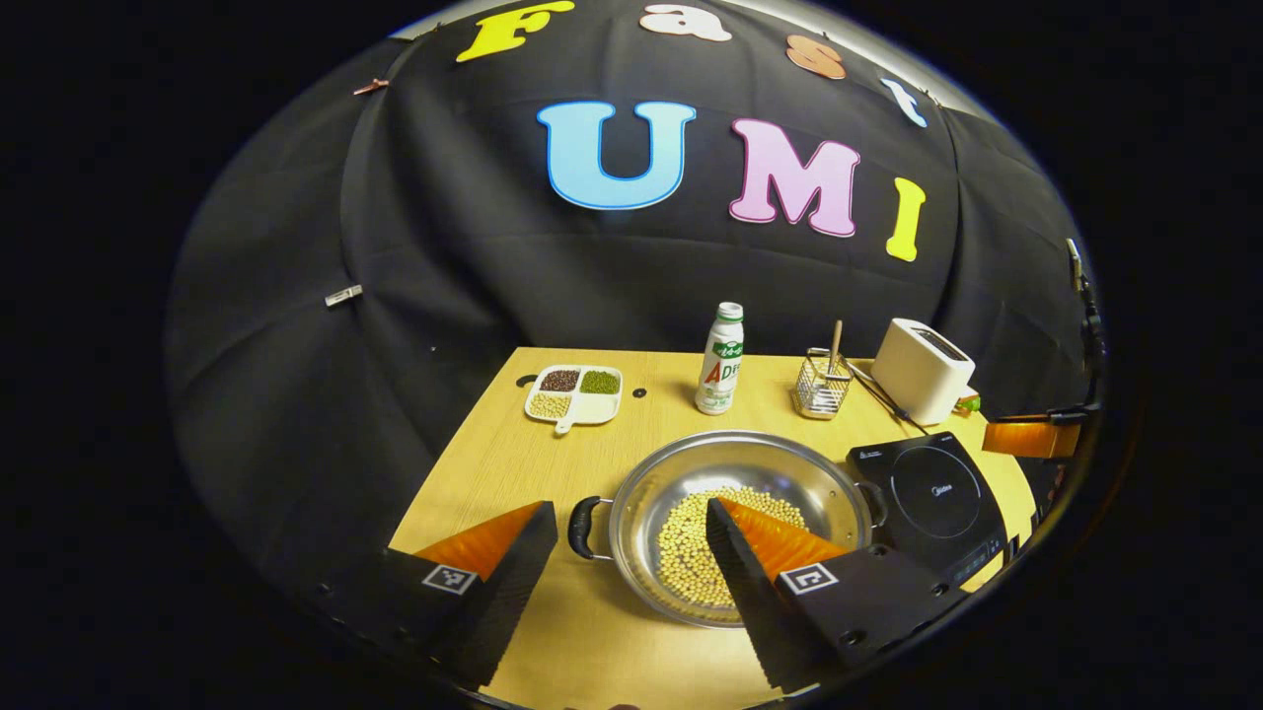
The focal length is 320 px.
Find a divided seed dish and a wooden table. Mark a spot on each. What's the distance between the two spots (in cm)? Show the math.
Divided seed dish: pixel (574, 391), depth: about 52.9 cm
Wooden table: pixel (513, 434), depth: about 45.4 cm
Gap in the image plane: about 11.1 cm
Depth gap = 52.9 - 45.4 = 7.5 cm
Distance = sqrt(gap in the image plane^2 + depth gap^2) = sqrt(11.1^2 + 7.5^2) = 13.4 cm
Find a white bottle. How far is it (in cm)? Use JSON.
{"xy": [720, 360], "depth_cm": 45.6}
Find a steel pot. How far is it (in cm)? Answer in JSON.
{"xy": [735, 466], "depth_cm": 35.8}
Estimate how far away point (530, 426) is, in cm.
47.4
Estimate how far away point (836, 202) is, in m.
0.592
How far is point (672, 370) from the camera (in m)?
0.640
